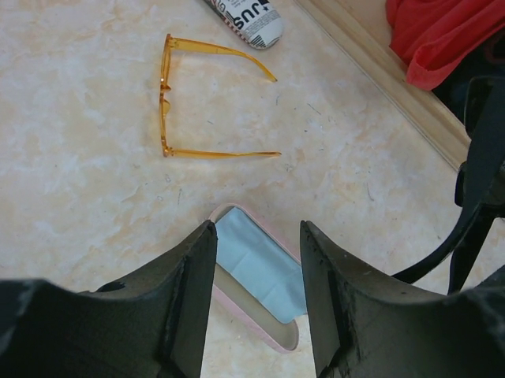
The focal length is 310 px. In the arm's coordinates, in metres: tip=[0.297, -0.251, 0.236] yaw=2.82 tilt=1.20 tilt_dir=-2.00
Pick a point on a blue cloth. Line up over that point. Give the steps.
Blue cloth: pixel (255, 260)
Spot straight below the gripper: (212, 263)
Error right in the picture: about 0.046 m
Error up in the picture: about 0.004 m
Picture right, in the arm's axes = (cos(yaw), sin(yaw)) = (cos(2.82), sin(2.82)) = (-0.949, 0.316)
Picture up, in the arm's axes = (-sin(yaw), cos(yaw)) = (-0.316, -0.949)
Move = error right * picture right + error up * picture up = 0.046 * (-0.949, 0.316) + 0.004 * (-0.316, -0.949) = (-0.045, 0.011) m
New position = tip + move = (0.297, -0.251) + (-0.045, 0.011) = (0.252, -0.240) m
Length of the move = sqrt((-0.045)^2 + 0.011^2) = 0.046 m
Lined up already (within 0.02 m)? 0.046 >= 0.02, so no
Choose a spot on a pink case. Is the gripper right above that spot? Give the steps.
Pink case: pixel (281, 336)
Spot straight below the gripper: (212, 263)
Error right in the picture: about 0.071 m
Error up in the picture: about -0.074 m
Picture right, in the arm's axes = (cos(yaw), sin(yaw)) = (cos(2.82), sin(2.82)) = (-0.949, 0.316)
Picture up, in the arm's axes = (-sin(yaw), cos(yaw)) = (-0.316, -0.949)
Move = error right * picture right + error up * picture up = 0.071 * (-0.949, 0.316) + (-0.074) * (-0.316, -0.949) = (-0.044, 0.093) m
New position = tip + move = (0.297, -0.251) + (-0.044, 0.093) = (0.253, -0.158) m
Length of the move = sqrt((-0.044)^2 + 0.093^2) = 0.103 m
Lined up (within 0.02 m)? 0.103 >= 0.02, so no
